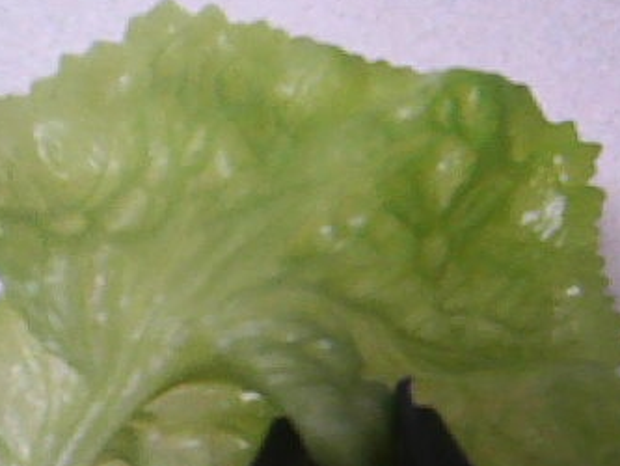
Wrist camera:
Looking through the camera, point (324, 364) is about 11.8 cm away.
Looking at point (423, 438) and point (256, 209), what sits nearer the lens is point (423, 438).
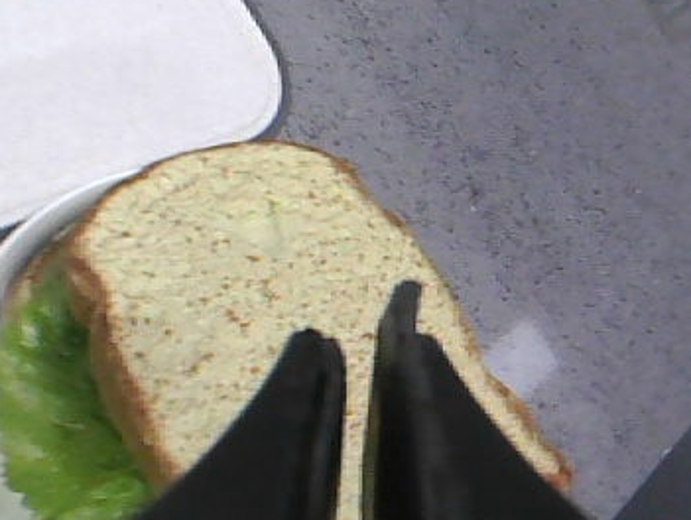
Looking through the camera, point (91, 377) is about 26.9 cm away.
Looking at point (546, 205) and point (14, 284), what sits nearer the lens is point (14, 284).
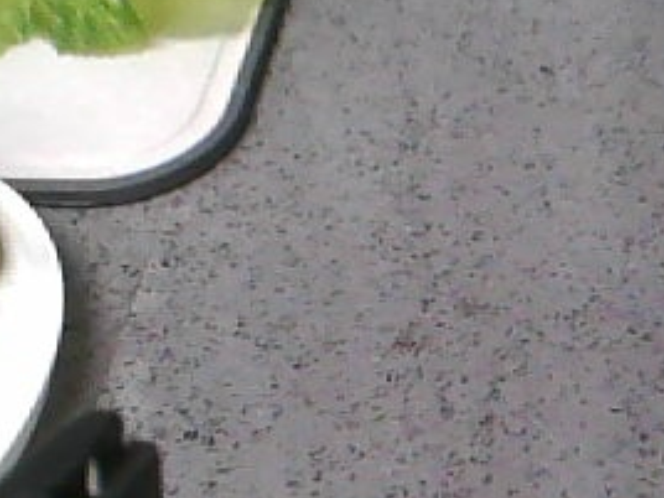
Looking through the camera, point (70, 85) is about 44.7 cm away.
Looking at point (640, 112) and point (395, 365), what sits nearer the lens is point (395, 365).
